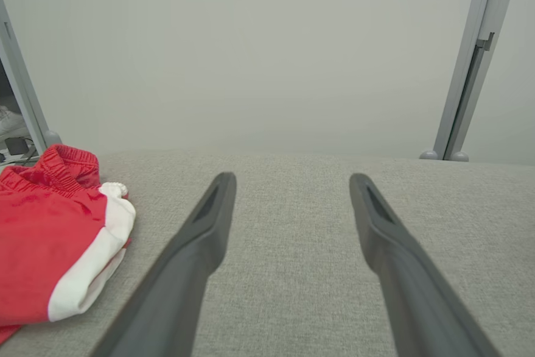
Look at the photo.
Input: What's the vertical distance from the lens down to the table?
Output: The camera is at 19 centimeters.
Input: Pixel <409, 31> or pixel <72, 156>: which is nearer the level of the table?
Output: It's pixel <72, 156>.
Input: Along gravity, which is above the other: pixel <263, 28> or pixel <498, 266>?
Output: It's pixel <263, 28>.
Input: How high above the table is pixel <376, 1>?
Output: It's 19 centimeters up.
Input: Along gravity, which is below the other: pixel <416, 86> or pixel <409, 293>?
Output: It's pixel <416, 86>.
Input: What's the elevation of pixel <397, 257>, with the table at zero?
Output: Its height is 13 centimeters.
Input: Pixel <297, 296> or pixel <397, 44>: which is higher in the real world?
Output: It's pixel <397, 44>.
